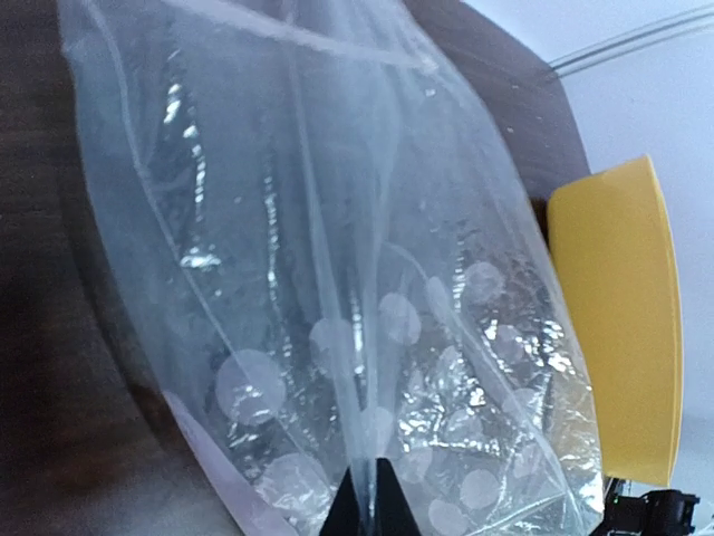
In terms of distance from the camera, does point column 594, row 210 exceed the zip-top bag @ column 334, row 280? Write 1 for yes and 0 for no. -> 1
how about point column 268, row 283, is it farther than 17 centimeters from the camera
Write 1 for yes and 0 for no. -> 0
